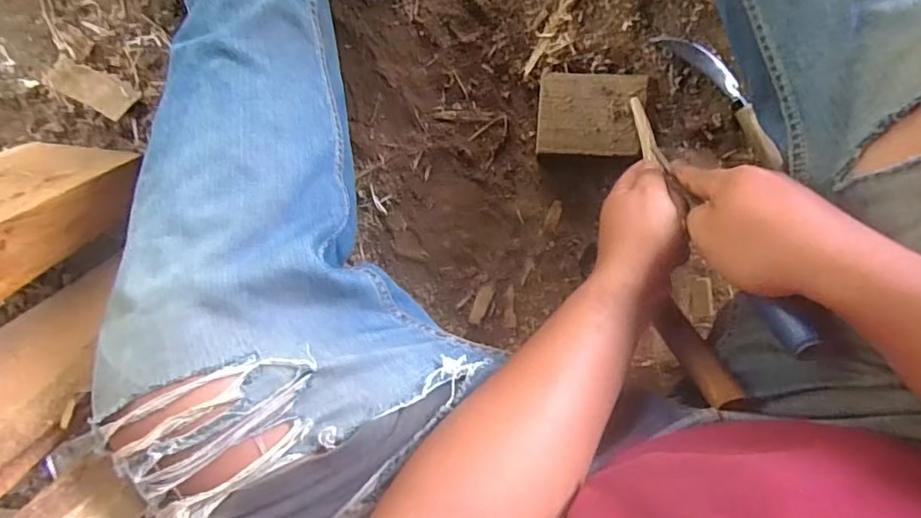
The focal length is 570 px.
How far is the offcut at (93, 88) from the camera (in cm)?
61.1
